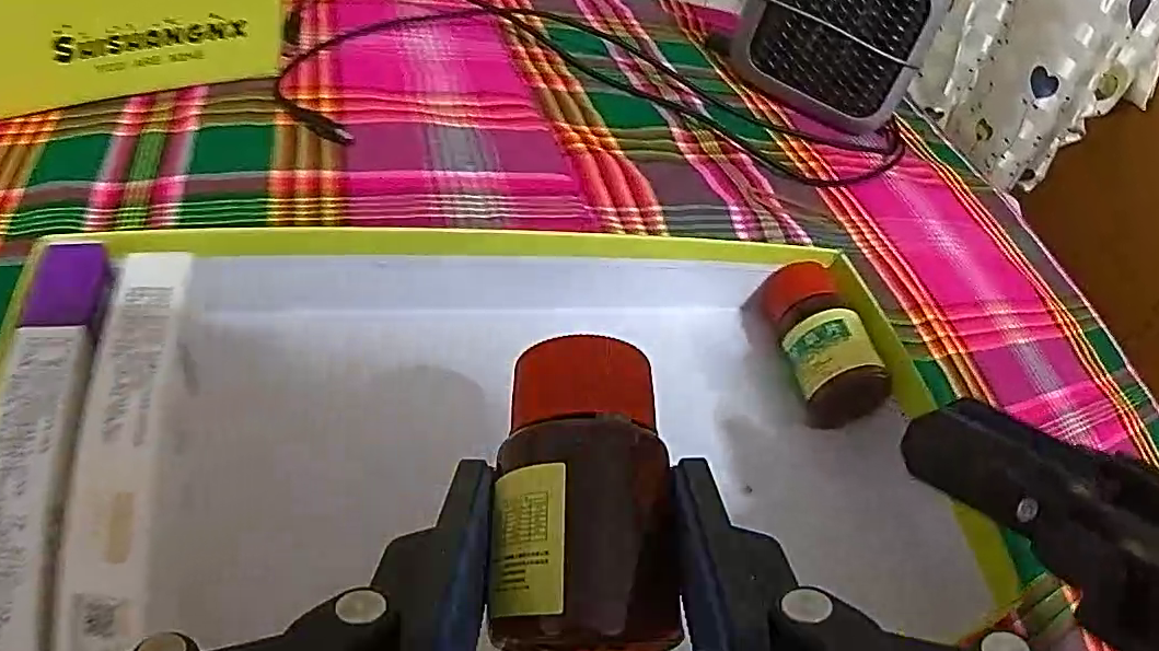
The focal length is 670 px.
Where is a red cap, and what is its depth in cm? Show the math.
Location: (583, 384)
Edge pixels: (513, 383), (651, 382)
Span in the image = sqrt((651 - 513)^2 + (383 - 382)^2) = 138 px
Real span ≈ 2.6 cm
Depth = focal length * real span / span in the image = 670 * 2.6 / 138 = 12.6 cm
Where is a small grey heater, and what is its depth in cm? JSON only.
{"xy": [847, 26], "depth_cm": 36.5}
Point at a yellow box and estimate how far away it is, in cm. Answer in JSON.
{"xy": [42, 15], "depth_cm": 19.9}
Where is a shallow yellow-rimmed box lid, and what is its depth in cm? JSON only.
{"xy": [427, 323], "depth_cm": 21.1}
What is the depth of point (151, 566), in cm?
11.0
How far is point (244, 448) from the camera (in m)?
0.165
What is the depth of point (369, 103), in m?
0.290
